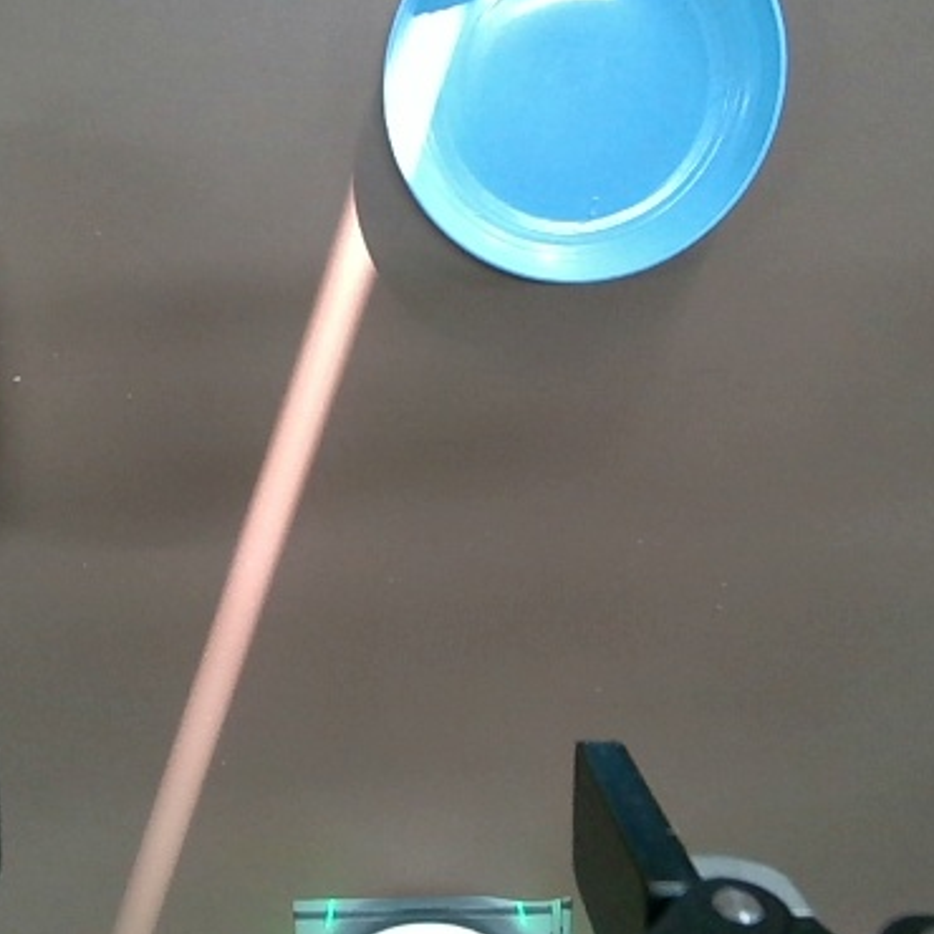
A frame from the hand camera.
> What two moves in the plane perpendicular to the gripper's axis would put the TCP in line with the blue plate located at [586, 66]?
12.9 cm to the right, 19.8 cm up
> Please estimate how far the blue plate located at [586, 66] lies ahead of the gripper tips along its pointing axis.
~35.3 cm
